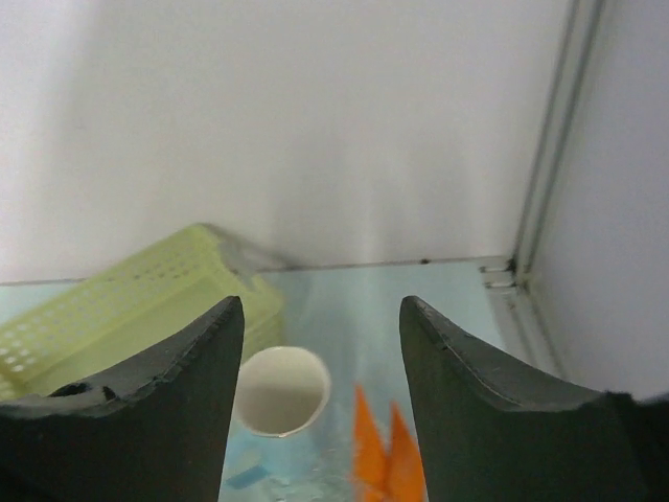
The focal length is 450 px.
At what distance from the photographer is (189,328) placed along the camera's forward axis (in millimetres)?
110

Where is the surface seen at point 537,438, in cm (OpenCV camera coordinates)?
(2.5, 2.3, 5.6)

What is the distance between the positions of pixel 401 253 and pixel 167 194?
326 mm

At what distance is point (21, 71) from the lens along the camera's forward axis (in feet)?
1.55

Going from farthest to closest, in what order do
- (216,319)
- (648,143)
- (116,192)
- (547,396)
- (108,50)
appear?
(116,192), (108,50), (648,143), (216,319), (547,396)

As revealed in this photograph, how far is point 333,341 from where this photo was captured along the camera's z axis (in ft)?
1.75

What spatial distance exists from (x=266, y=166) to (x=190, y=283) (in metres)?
0.20

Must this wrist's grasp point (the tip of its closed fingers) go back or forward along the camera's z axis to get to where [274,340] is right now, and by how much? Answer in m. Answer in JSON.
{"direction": "forward", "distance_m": 0.343}

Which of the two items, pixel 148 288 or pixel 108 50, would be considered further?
pixel 148 288

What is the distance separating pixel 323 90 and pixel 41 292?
0.51 metres

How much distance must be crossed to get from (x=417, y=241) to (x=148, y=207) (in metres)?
0.36

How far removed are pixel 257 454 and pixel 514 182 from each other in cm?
43.3

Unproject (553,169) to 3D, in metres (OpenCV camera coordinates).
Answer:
(0.255, -0.094, 0.529)

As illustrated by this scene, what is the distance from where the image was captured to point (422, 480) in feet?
0.96

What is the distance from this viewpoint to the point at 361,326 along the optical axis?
1.799 ft

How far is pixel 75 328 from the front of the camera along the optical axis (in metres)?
0.54

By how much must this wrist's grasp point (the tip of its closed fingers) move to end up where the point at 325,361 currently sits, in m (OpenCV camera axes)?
(-0.006, 0.108, 0.364)

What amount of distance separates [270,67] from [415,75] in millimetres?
154

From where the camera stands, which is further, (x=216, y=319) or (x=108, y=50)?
(x=108, y=50)

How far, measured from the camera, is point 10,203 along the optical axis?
1.907 ft

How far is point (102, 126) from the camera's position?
513 mm

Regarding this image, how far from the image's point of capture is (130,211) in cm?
59.1

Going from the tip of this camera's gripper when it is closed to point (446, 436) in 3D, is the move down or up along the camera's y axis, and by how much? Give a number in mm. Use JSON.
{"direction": "down", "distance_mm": 21}

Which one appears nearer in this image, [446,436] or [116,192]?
[446,436]

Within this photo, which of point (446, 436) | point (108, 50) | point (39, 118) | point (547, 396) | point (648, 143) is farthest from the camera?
point (39, 118)

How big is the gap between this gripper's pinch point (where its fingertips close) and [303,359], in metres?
0.25

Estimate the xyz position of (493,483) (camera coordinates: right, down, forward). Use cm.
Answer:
(2.5, 3.6, 7.0)
